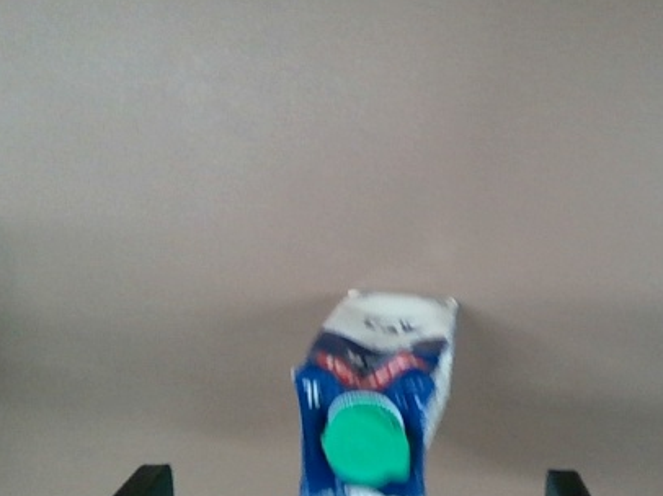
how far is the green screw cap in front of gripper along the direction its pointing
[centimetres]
7.6cm

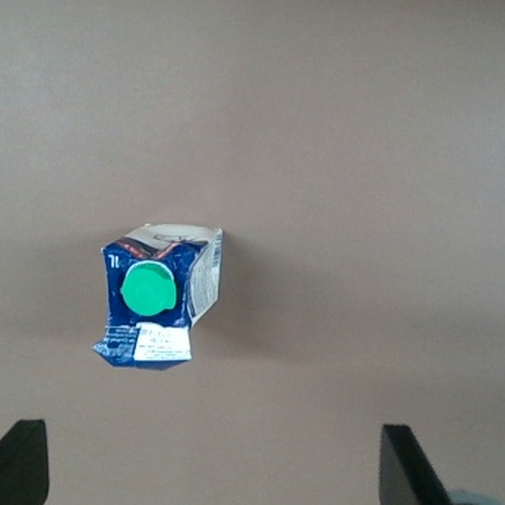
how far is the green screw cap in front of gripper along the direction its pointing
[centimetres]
18.3cm

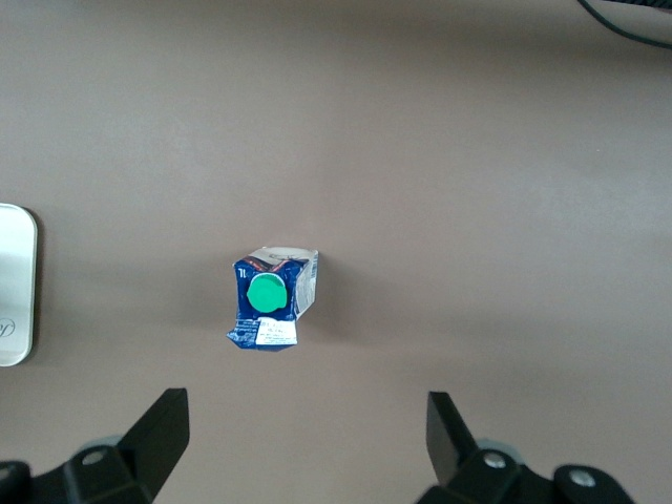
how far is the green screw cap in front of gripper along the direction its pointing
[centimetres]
18.2cm

